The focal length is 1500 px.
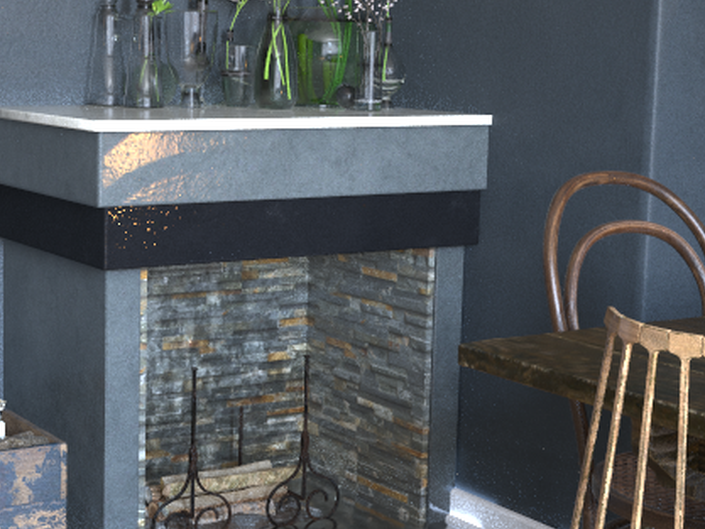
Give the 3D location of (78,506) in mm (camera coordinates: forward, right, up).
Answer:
(3186, -587, -519)

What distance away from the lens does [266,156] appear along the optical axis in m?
3.13

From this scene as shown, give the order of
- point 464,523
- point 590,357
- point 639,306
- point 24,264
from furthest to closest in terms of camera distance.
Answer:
point 464,523 → point 24,264 → point 639,306 → point 590,357

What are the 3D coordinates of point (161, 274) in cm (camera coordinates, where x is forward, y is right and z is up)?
(366, -47, -3)

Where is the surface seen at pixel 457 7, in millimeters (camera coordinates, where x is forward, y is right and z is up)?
(3527, 243, 600)

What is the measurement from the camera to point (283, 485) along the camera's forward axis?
3627 millimetres

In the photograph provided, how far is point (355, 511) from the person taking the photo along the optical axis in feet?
12.0

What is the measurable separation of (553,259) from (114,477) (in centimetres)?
112

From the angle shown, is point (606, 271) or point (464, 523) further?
point (464, 523)

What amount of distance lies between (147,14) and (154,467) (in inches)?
44.6

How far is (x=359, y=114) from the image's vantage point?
338 cm

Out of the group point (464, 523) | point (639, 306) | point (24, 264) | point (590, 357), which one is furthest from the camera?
point (464, 523)

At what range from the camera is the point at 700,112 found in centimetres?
313

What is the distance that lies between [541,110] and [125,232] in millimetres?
966

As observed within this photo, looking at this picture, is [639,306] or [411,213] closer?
[639,306]

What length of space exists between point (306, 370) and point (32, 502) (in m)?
0.80

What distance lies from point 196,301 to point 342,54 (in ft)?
2.35

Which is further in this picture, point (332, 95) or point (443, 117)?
point (332, 95)

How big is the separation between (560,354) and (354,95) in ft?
5.32

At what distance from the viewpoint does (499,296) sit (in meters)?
3.47

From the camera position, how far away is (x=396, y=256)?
11.8 feet

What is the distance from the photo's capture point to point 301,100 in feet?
11.9

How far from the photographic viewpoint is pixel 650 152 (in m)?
3.07
